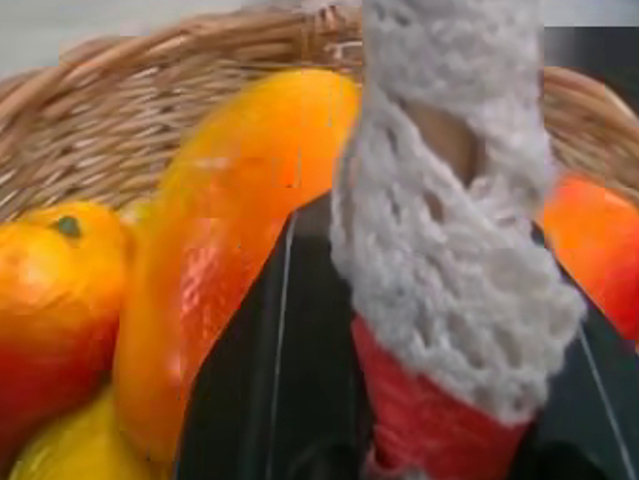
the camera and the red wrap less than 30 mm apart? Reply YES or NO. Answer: NO
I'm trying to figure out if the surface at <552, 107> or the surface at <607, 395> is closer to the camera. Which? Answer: the surface at <607, 395>
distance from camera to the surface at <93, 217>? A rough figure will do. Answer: 193 mm
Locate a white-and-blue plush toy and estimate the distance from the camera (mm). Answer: not in the image
